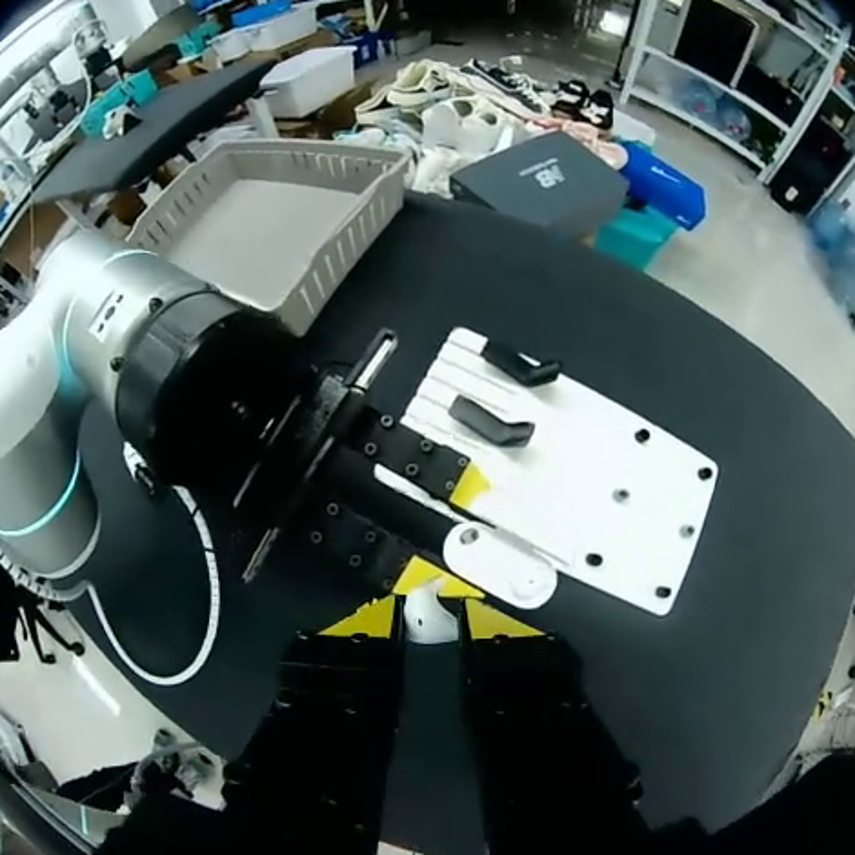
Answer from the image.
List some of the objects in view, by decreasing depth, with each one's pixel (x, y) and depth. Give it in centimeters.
1. blue plastic box: [635, 237]; 90.3 cm
2. shoe: [479, 135]; 62.1 cm
3. gray plastic crate: [277, 226]; 40.4 cm
4. black handle: [508, 361]; 31.4 cm
5. white board with holes: [617, 502]; 30.5 cm
6. black handle: [484, 422]; 30.1 cm
7. white oval plastic part: [515, 573]; 14.4 cm

